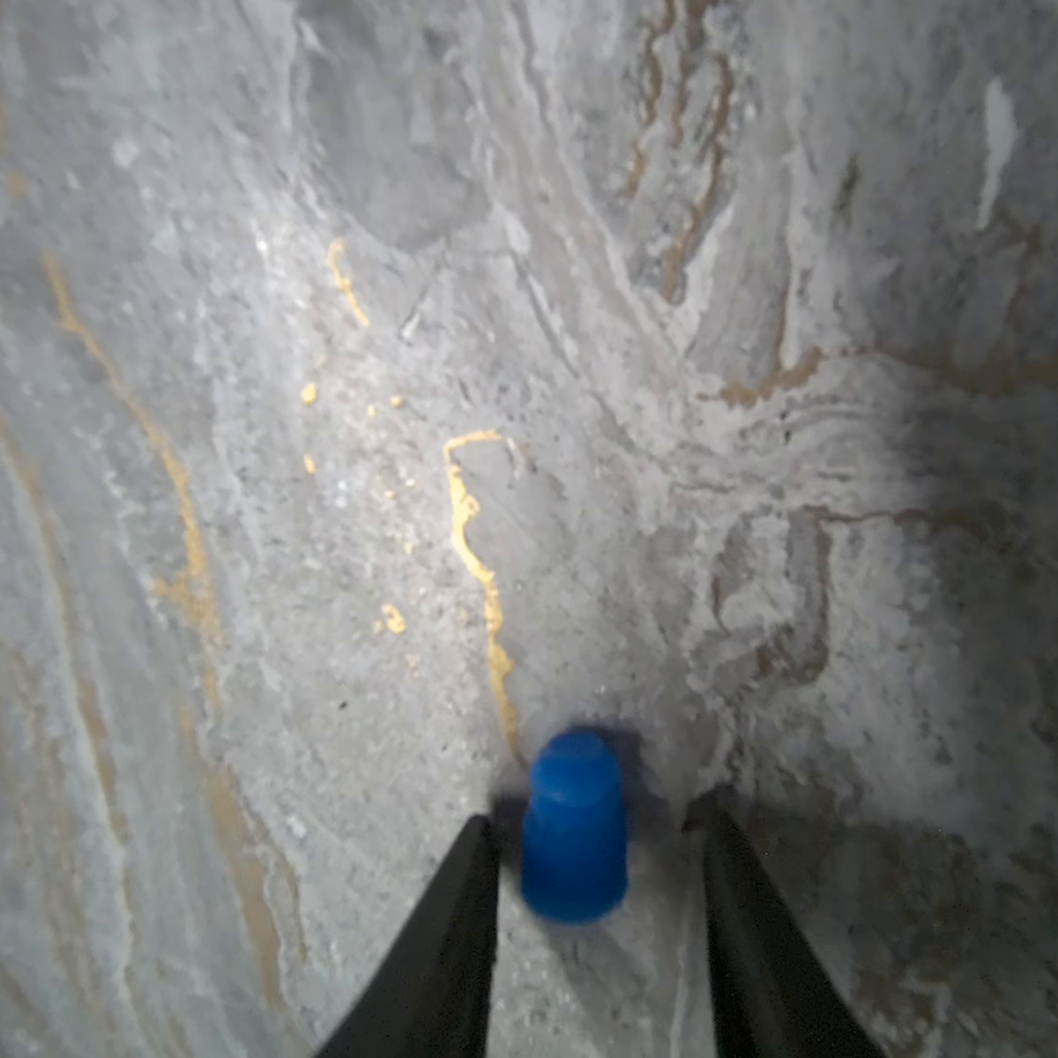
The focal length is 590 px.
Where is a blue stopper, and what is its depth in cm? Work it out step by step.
Position in the image: (577, 817)
Edges: (524, 827), (626, 827)
Size in pixels = 626 − 524 = 102 px
True size ≈ 1.5 cm
Distance from the camera = focal length × true size / size in pixels = 590 × 1.5 / 102 = 8.7 cm
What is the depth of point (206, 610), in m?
0.091
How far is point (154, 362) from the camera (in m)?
0.083
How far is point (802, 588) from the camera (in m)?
0.085
